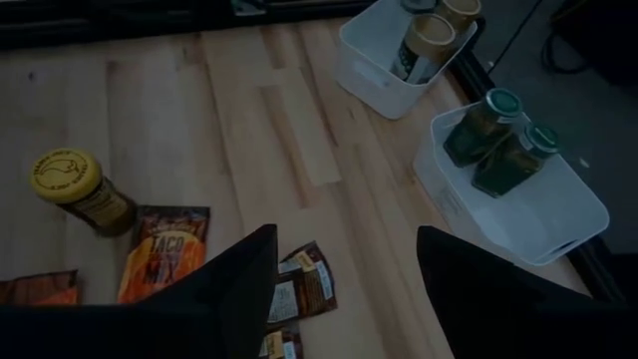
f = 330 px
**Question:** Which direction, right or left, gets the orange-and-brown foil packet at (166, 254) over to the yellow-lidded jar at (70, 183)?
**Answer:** Left.

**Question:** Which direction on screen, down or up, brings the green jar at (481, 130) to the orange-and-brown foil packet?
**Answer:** Down.

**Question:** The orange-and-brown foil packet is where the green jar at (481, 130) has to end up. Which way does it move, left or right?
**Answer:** Left.

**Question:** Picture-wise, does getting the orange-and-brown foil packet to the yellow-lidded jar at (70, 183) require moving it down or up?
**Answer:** Up.

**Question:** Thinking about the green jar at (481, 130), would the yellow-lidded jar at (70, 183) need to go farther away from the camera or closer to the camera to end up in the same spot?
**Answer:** Farther.

